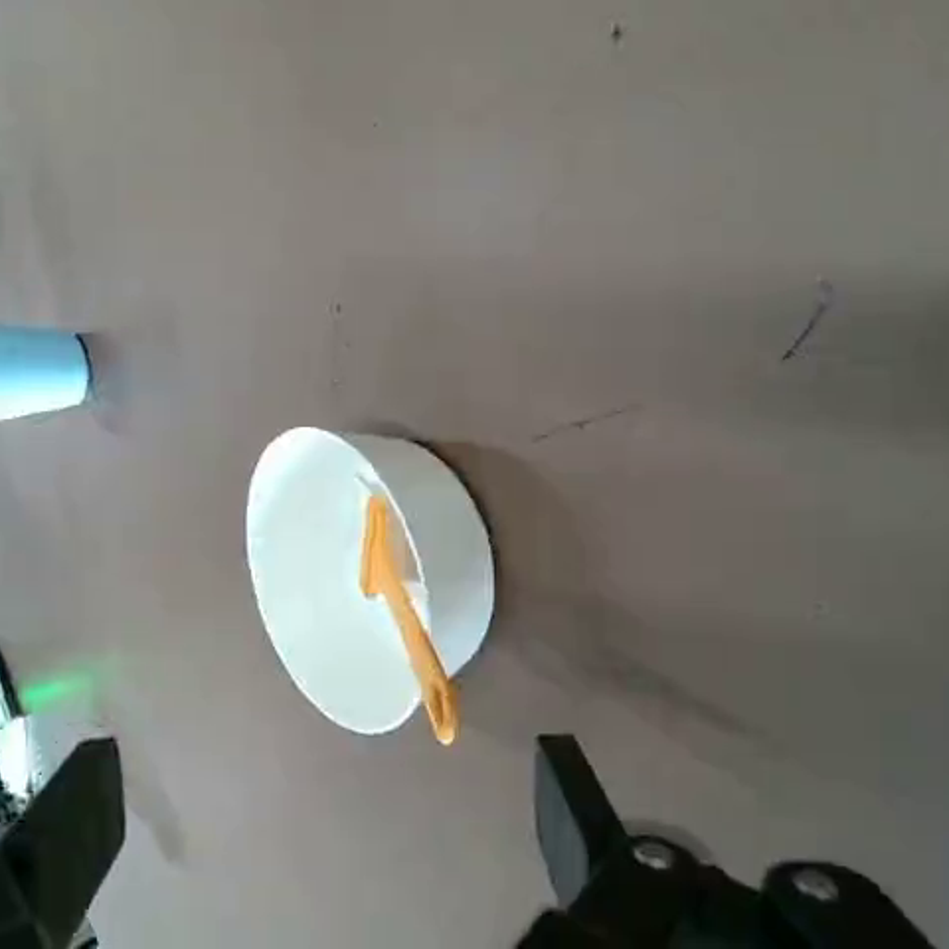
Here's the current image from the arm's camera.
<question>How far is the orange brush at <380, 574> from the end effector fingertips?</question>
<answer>Straight-line range from the fingertips to the orange brush at <380, 574>: 15.1 centimeters.</answer>
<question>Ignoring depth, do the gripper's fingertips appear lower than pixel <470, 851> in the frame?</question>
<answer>No.</answer>
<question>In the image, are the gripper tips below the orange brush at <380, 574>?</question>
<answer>Yes.</answer>
